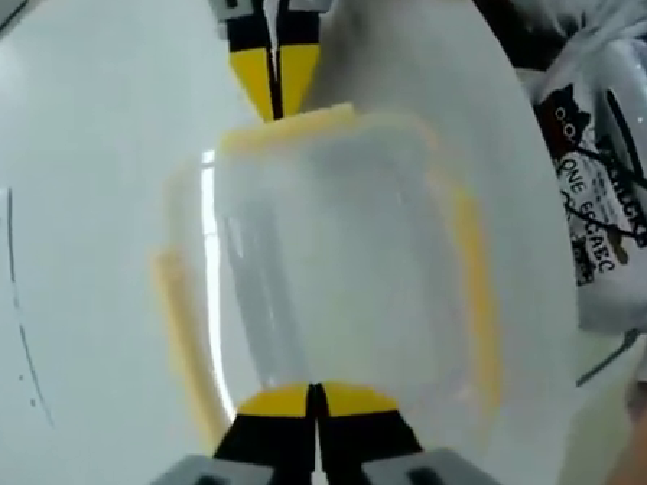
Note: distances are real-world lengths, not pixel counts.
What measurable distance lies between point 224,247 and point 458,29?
0.28m

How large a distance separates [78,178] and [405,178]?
292mm

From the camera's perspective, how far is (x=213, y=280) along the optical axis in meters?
0.21

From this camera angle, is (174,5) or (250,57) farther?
(174,5)

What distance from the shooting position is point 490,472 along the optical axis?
0.19 m

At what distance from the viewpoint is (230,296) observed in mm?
206

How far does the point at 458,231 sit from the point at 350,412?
0.530 ft

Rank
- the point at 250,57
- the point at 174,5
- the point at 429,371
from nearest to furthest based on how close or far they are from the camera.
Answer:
the point at 250,57 < the point at 429,371 < the point at 174,5

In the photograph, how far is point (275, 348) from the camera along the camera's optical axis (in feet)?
0.66

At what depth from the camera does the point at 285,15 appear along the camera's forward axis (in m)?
0.13

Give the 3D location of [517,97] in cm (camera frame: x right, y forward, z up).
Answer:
(17.5, 20.9, 12.8)

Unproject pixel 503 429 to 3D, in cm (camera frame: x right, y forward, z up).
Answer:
(15.7, 19.2, -16.1)

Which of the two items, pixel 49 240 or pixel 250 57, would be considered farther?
pixel 49 240

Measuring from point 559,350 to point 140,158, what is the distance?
1.302 feet

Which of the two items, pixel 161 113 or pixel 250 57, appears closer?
pixel 250 57

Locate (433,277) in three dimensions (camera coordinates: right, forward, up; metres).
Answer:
(0.077, 0.202, -0.025)

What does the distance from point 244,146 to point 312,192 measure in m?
0.06

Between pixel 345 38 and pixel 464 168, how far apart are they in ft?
0.47

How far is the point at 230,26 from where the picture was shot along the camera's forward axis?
5.21 inches

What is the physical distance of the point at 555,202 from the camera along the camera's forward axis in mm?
203

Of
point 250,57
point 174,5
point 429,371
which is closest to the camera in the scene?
point 250,57

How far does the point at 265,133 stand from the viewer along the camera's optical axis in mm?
212

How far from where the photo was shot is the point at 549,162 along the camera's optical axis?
205 millimetres
